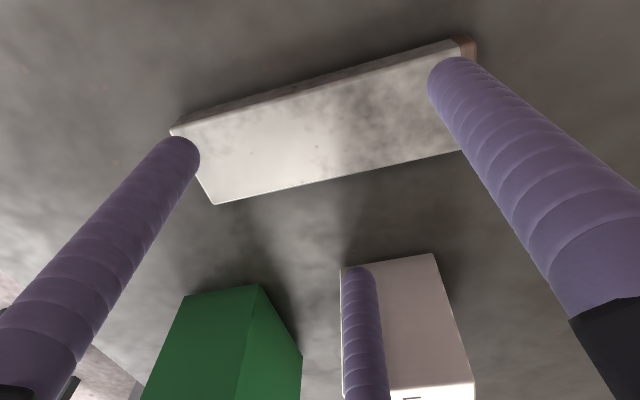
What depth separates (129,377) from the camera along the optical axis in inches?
67.99

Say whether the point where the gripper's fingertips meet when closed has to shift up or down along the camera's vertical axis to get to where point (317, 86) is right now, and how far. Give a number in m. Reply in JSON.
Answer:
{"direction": "up", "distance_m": 0.037}

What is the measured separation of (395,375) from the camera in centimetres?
15.8

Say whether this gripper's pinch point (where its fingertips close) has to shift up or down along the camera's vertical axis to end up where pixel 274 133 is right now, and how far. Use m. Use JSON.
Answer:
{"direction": "up", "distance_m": 0.021}

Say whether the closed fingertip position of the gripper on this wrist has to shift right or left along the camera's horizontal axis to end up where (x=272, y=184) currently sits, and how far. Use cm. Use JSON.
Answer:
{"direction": "left", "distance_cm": 2.6}

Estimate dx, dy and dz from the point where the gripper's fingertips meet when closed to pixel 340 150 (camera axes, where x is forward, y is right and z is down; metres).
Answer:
(0.012, 0.006, -0.014)

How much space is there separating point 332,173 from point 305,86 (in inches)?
1.64

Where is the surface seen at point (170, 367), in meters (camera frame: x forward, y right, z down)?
(0.198, -0.088, 0.098)

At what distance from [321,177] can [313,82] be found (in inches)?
1.71

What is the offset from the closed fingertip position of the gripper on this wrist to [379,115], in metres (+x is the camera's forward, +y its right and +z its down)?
(0.001, 0.022, -0.027)

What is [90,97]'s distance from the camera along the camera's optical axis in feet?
0.518

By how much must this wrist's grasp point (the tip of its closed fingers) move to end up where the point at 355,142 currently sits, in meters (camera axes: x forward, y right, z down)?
(0.009, 0.013, -0.017)

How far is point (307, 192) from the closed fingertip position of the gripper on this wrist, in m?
0.047

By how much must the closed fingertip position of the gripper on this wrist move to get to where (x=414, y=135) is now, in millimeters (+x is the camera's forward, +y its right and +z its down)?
(6, 38, -19)

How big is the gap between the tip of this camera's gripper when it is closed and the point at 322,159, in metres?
0.018

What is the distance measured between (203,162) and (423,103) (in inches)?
4.01

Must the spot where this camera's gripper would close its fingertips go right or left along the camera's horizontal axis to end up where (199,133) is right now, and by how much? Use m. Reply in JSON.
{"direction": "left", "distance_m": 0.056}

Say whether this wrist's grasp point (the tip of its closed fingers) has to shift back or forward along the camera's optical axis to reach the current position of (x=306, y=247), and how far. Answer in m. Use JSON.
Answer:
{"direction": "forward", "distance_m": 0.071}

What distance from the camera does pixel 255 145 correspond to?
0.152 m

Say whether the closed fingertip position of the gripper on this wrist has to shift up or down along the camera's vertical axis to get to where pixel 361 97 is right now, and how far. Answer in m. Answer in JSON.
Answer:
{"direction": "up", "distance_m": 0.033}
